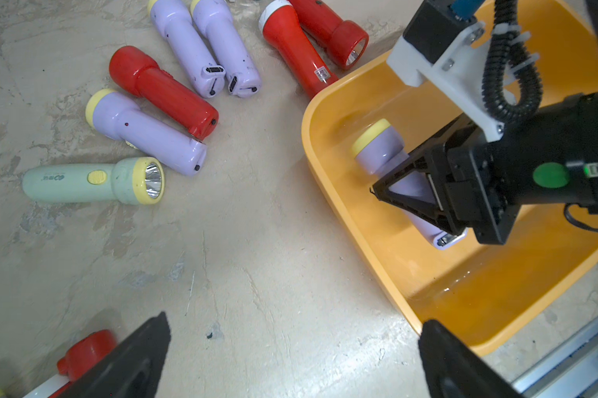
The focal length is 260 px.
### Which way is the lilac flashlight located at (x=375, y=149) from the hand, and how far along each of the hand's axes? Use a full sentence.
Reaching the lilac flashlight located at (x=375, y=149) means the fingers travel 7.4 cm to the right, 0.5 cm up and 17.6 cm forward.

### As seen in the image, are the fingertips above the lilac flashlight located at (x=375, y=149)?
No.

